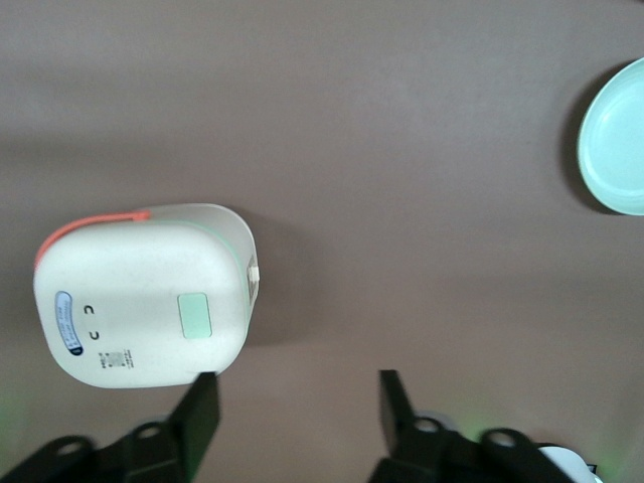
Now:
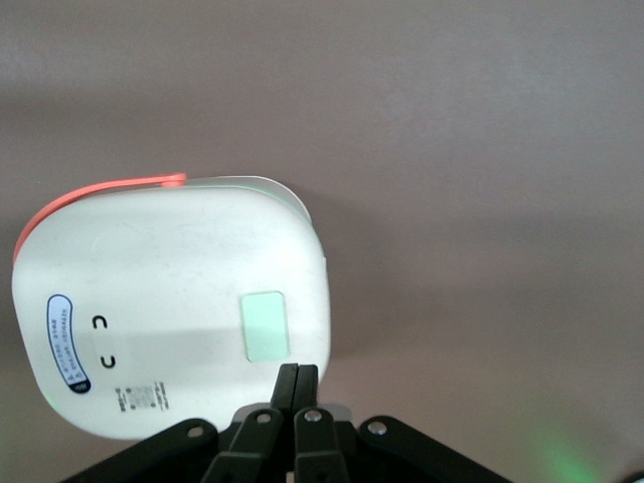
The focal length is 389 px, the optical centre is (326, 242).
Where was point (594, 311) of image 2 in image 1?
[489, 313]
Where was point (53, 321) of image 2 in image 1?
[59, 308]
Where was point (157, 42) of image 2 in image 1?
[140, 102]
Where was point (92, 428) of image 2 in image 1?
[83, 379]
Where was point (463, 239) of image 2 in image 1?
[378, 253]
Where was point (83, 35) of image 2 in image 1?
[85, 97]
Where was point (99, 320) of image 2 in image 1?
[88, 308]
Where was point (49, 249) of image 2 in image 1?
[57, 262]
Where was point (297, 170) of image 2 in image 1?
[246, 198]
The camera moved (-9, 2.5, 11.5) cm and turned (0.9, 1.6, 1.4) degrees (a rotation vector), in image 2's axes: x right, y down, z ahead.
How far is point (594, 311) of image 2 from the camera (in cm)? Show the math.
Same point in image 1: (489, 313)
Lens distortion: small
Without the rotation = (489, 313) rotated by (-0.9, -1.6, -1.4) degrees = (479, 315)
Disparity in x = 479 - 594 = -115 px
Pixels from centre = 479 - 326 = 153 px
Depth = (focal length · move right - pixels from centre · move ahead) / disparity = (389 · (-9) - 153 · 11.5) / (-115) = (-3501 - 1759.5) / (-115) = -5260.5 / (-115) = 45.7 cm
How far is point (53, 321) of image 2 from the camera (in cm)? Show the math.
Same point in image 1: (59, 308)
Lens distortion: small
Without the rotation = (59, 308) rotated by (-0.9, -1.6, -1.4) degrees = (44, 322)
Disparity in x = 44 - 53 = -9 px, too small to triangulate
Estimated depth ≈ 22.3 cm
